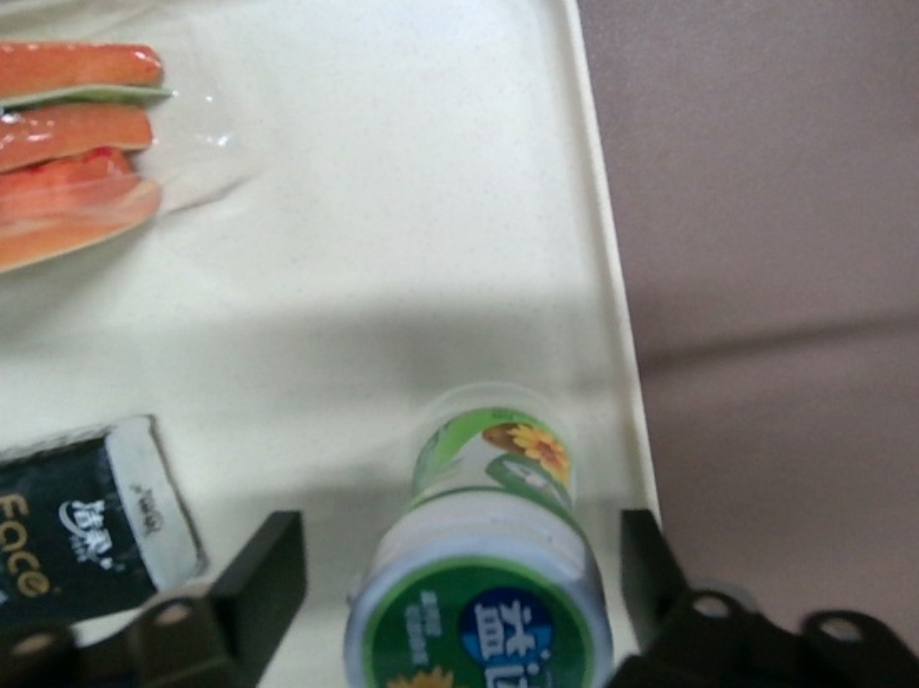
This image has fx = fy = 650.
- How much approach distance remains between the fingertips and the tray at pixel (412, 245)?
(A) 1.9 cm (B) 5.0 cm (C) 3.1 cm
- B
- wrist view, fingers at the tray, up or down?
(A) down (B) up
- B
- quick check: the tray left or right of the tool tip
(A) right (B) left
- B
